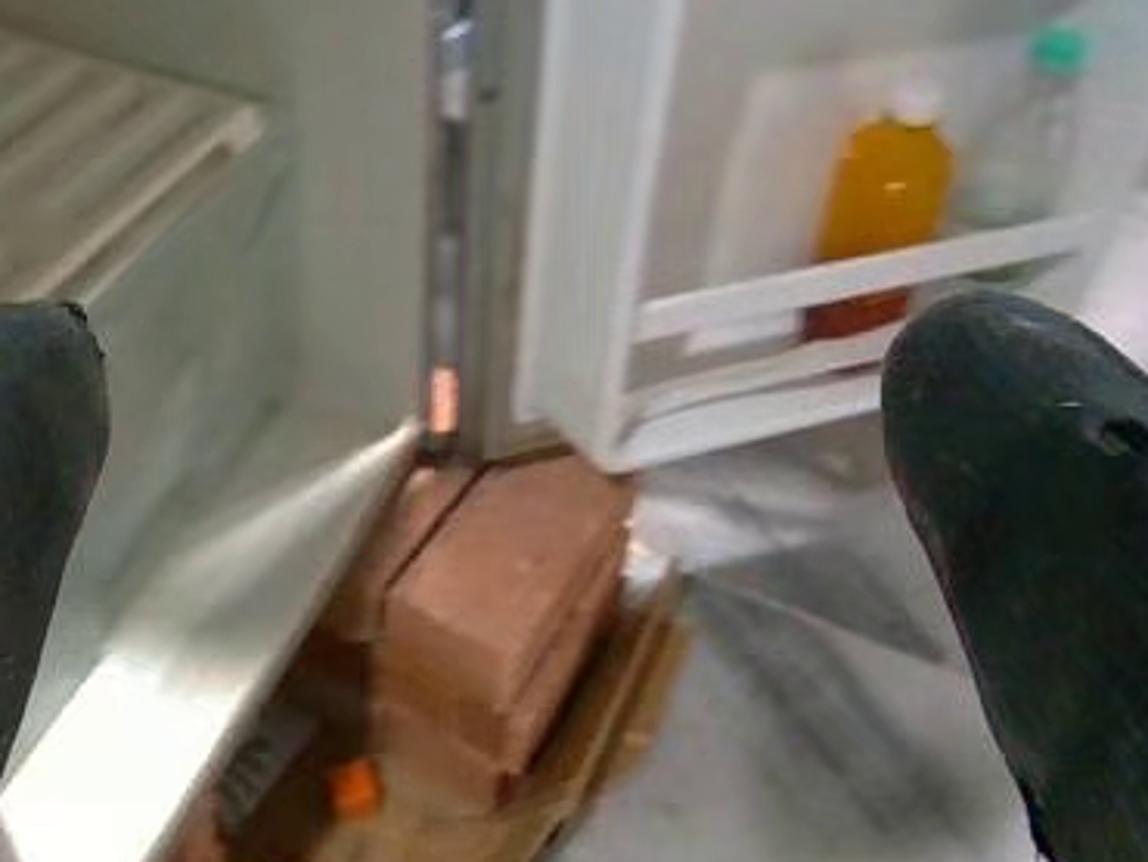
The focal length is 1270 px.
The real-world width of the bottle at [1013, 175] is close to 49mm.
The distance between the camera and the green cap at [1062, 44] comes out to 731mm.
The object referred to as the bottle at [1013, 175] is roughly 126mm long.
